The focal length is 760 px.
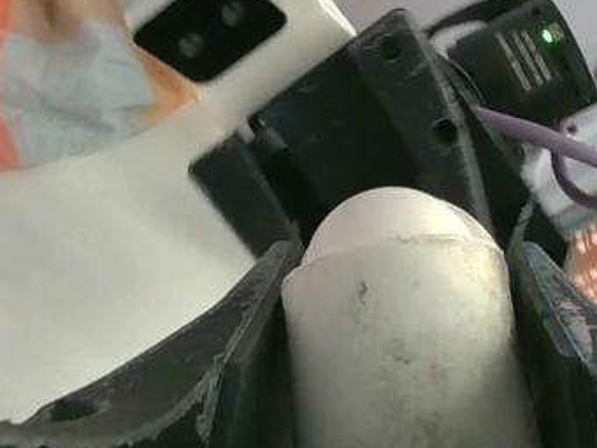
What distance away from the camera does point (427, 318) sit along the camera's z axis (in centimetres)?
10.5

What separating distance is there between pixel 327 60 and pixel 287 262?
130 millimetres

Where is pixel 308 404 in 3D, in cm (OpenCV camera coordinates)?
(0.2, 2.5, 10.8)

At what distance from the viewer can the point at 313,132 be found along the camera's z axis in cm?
25.5

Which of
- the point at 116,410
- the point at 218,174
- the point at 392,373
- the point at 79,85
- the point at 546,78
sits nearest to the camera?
the point at 116,410

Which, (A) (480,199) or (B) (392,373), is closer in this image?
(B) (392,373)

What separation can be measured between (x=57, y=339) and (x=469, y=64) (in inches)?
10.50

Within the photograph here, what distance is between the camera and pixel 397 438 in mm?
100

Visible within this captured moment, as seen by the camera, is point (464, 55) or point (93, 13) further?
point (93, 13)

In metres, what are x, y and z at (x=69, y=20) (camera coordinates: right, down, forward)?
(-0.139, -0.127, 0.486)

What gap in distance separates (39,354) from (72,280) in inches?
1.96

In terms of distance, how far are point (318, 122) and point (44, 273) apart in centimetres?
25.0

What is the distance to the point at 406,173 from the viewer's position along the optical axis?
24.6cm

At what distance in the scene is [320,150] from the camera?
0.839 ft

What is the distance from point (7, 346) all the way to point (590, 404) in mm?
378

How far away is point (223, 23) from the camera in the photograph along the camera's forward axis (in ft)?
0.825

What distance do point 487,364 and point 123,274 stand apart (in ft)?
1.324

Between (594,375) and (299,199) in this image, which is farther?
(299,199)

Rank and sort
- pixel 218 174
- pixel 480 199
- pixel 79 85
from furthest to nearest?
1. pixel 79 85
2. pixel 218 174
3. pixel 480 199

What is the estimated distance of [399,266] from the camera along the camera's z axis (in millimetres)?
108

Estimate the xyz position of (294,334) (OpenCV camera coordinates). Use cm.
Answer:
(0.0, 1.6, 11.5)

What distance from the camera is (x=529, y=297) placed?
113 millimetres

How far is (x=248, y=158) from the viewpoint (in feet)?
0.826
